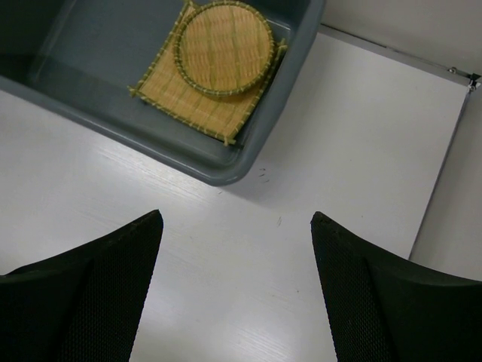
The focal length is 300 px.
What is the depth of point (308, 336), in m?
0.508
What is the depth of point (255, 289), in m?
0.519
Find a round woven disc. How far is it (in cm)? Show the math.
Location: (224, 43)
Endpoints: (175, 54), (273, 42)
Size in the image = √((273 - 175)² + (54 - 42)²) = 99 px
True size ≈ 17.7 cm
Distance = focal length · true size / size in the image = 300 · 17.7 / 99 = 53.6 cm
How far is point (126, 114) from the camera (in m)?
0.551
